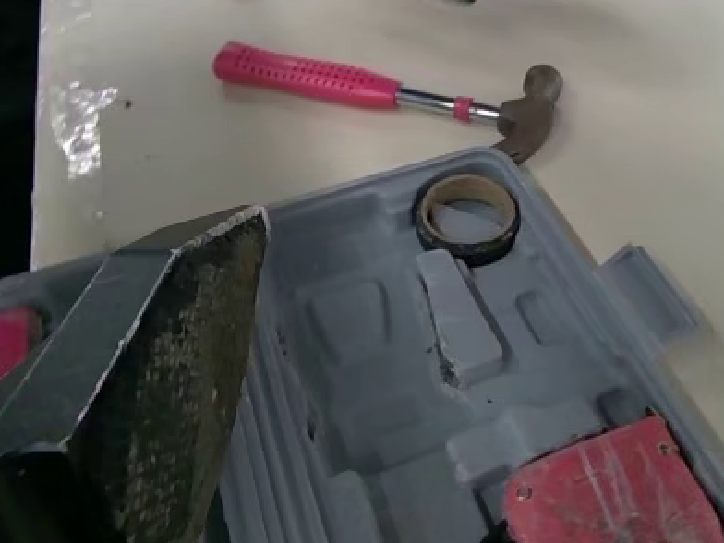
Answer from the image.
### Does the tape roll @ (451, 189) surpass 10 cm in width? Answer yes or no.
No.

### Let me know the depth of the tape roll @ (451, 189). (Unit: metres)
0.307 m or so.

